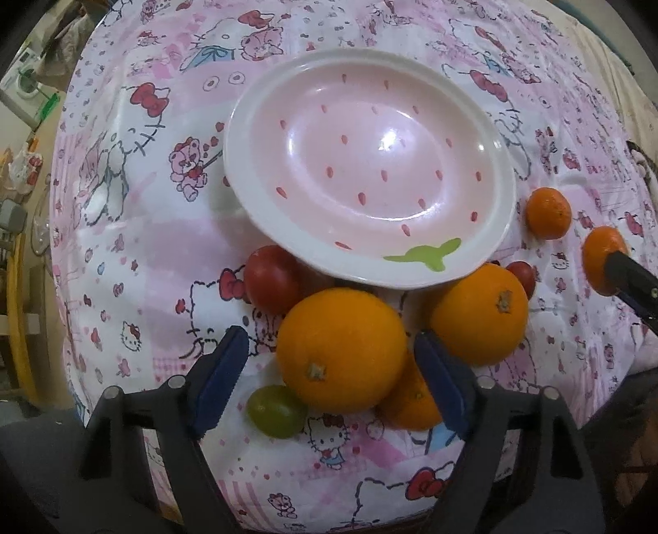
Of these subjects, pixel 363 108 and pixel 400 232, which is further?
pixel 363 108

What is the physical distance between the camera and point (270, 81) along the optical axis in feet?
0.475

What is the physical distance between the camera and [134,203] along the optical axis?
0.125m

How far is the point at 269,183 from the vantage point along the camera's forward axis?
0.451ft

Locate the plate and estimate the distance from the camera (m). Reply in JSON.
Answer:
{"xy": [506, 193], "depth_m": 0.139}

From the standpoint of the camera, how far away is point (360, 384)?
0.303 ft

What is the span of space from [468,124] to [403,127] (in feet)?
0.187

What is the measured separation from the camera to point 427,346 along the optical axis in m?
0.096

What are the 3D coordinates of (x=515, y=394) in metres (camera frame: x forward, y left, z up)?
(0.058, -0.060, -0.043)

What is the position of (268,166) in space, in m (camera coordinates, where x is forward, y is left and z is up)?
(0.144, 0.038, 0.059)

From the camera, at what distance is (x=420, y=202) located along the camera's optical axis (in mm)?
158

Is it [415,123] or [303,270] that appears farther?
[415,123]

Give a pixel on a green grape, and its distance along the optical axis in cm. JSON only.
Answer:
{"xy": [276, 411], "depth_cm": 10.8}

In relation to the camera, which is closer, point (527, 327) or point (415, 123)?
point (527, 327)

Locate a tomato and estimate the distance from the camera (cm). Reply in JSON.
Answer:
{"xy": [272, 284], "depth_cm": 12.3}

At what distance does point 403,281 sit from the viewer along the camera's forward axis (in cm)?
11.6

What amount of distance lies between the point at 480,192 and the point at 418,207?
0.165 feet

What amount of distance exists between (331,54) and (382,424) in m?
0.268

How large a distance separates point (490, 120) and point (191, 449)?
0.836 feet

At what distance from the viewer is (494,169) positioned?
5.90 inches
